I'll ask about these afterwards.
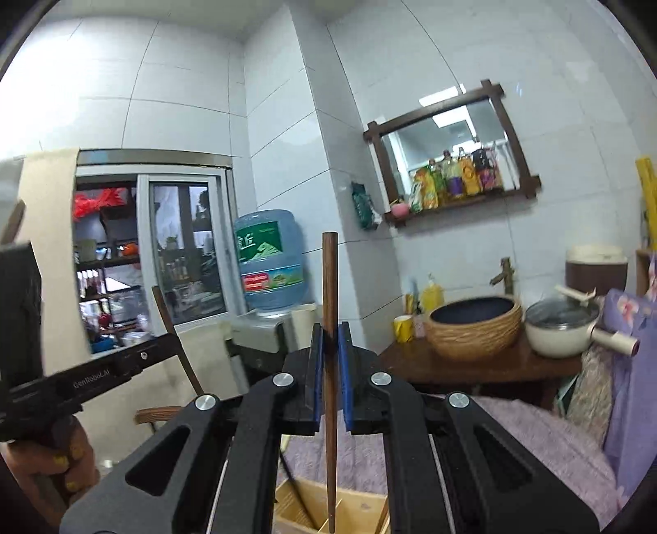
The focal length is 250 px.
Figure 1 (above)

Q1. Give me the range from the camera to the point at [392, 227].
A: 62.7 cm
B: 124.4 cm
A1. B

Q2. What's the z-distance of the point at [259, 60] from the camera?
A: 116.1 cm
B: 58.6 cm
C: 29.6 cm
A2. A

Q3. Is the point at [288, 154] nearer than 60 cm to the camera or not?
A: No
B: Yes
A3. A

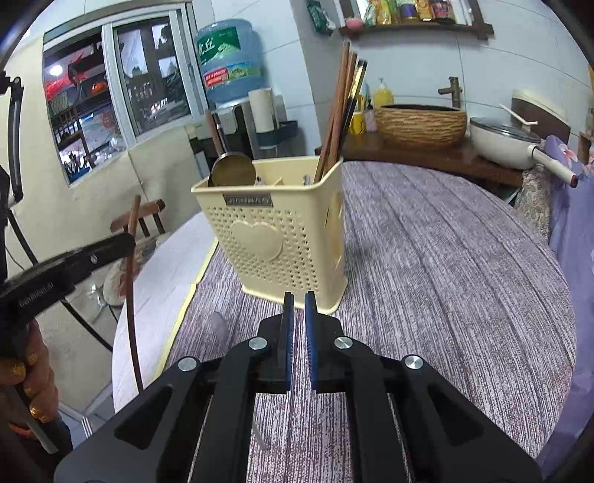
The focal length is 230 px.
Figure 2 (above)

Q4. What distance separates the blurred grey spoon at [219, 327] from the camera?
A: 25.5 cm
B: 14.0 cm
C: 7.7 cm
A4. A

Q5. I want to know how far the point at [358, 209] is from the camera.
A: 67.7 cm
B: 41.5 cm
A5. B

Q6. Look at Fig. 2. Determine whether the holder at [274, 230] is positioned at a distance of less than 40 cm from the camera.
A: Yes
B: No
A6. A

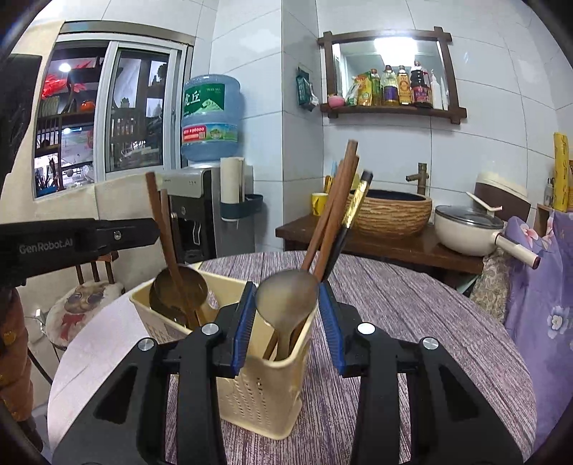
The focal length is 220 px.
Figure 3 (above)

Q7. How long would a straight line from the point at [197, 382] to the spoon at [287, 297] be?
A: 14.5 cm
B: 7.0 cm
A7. B

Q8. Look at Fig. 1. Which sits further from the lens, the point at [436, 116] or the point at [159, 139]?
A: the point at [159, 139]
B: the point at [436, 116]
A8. B

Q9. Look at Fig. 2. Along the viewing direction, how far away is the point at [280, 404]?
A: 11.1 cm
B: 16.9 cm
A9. B

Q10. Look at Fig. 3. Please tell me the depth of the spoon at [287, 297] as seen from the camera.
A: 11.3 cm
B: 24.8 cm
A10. A

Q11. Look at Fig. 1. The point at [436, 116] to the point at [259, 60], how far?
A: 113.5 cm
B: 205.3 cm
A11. A

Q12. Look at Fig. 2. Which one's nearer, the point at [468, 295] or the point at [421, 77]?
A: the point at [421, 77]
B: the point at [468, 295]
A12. B

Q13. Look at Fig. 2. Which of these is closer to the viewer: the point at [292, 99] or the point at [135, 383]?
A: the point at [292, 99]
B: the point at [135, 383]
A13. B

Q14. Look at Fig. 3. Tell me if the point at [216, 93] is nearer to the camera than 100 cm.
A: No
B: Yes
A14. B

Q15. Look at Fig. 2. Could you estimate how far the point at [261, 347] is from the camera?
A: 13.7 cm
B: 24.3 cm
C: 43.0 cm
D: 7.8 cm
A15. D

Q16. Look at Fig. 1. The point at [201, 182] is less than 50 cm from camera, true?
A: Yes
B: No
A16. B

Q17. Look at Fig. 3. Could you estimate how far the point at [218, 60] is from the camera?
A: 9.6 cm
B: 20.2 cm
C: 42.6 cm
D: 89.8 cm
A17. D

